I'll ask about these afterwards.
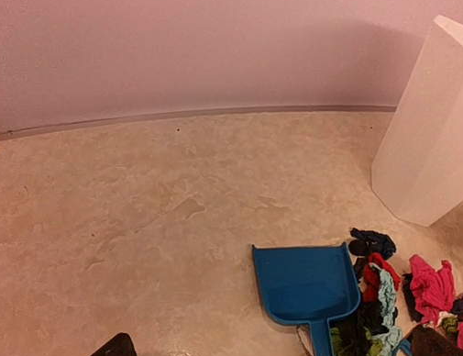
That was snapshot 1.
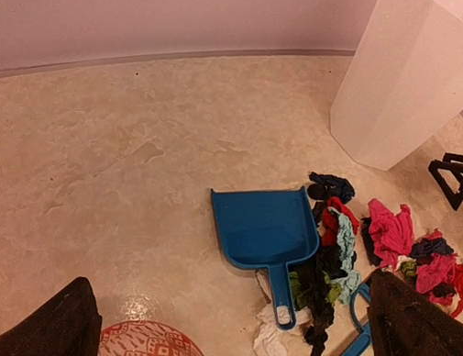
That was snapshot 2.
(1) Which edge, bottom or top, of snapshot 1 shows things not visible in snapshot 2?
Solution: top
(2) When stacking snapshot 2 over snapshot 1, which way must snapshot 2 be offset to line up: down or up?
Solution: down
